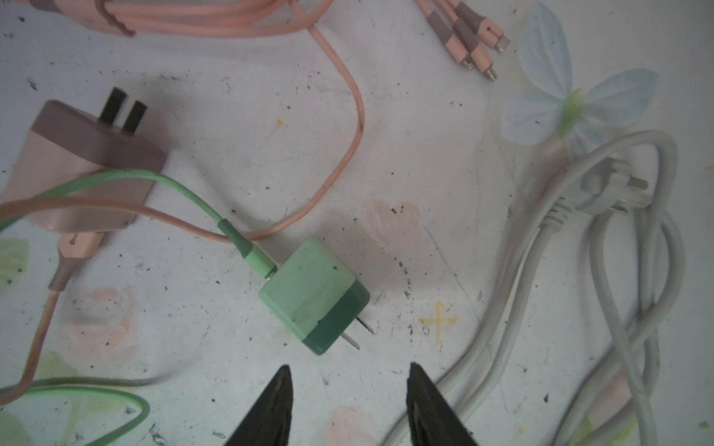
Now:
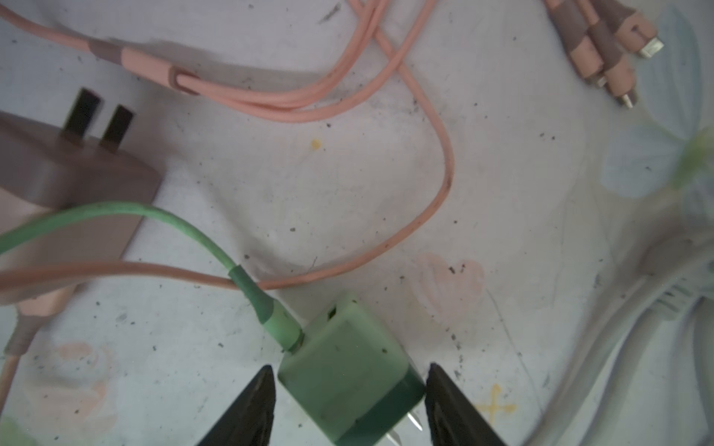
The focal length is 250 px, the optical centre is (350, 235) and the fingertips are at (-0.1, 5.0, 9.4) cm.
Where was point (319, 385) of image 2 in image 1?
[289, 297]
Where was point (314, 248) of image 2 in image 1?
[284, 200]
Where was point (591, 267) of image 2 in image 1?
[503, 201]
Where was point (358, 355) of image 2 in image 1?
[317, 269]
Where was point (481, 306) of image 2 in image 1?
[420, 237]
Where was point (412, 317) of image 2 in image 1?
[366, 250]
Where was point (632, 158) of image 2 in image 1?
[523, 115]
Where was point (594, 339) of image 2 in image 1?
[509, 256]
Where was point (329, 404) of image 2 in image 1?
[297, 310]
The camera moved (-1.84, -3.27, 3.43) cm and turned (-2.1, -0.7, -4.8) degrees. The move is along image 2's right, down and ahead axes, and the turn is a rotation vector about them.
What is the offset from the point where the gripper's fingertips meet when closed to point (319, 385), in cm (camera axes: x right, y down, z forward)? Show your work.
In image 1: (289, 297)
Lens distortion: small
With the camera's turn undone = (289, 297) rotated by (2.1, 0.7, 4.8) degrees = (288, 282)
Shift in y = 282 - 385 = -103 px
Pixels from centre = 282 - 235 = 47 px
Depth = (focal length × move down - pixels from centre × move ahead) / shift = (250 × (-3.27) - 47 × 3.43) / (-103) = (-817.5 - 161.21) / (-103) = -978.71 / (-103) = 9.5 cm
Right of the camera ≈ -1.2 cm
Down from the camera ≈ 5.3 cm
From the fingertips = (right, down, depth) - fingertips = (-1.2, 5.3, 9.5) - (-0.1, 5.0, 9.4) = (-1.1, 0.3, 0.1) cm
Would closing now pinch that exact spot? yes
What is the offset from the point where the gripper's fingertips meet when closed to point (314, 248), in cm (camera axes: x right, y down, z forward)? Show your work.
In image 1: (284, 200)
Lens distortion: small
With the camera's turn undone = (284, 200) rotated by (2.1, 0.7, 4.8) degrees = (290, 185)
Shift in y = 185 - 248 = -63 px
Pixels from centre = 185 - 235 = -50 px
Depth = (focal length × move down - pixels from centre × move ahead) / shift = (250 × (-3.27) - (-50) × 3.43) / (-63) = (-817.5 - (-171.5)) / (-63) = -646 / (-63) = 10.3 cm
Right of the camera = (x - centre x) × depth / focal length = (314 - 350) × 10.3 / 250 = -1.5 cm
Down from the camera = (y - centre y) × depth / focal length = (248 - 235) × 10.3 / 250 = 0.5 cm
From the fingertips = (right, down, depth) - fingertips = (-1.5, 0.5, 10.3) - (-0.1, 5.0, 9.4) = (-1.4, -4.5, 0.9) cm
Would closing now pinch that exact spot? no
